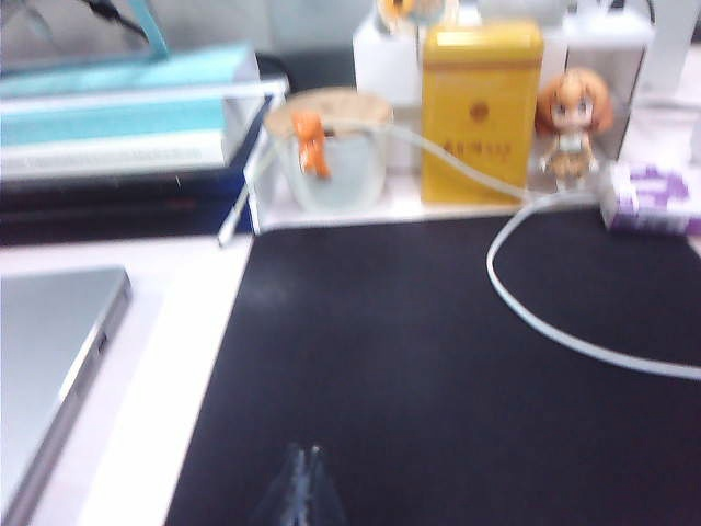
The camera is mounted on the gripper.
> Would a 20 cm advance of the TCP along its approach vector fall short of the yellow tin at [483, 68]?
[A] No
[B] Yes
B
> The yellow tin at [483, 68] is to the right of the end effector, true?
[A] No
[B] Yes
B
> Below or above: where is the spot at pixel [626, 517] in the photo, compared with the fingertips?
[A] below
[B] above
A
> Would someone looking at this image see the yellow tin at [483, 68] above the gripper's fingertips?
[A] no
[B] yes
B
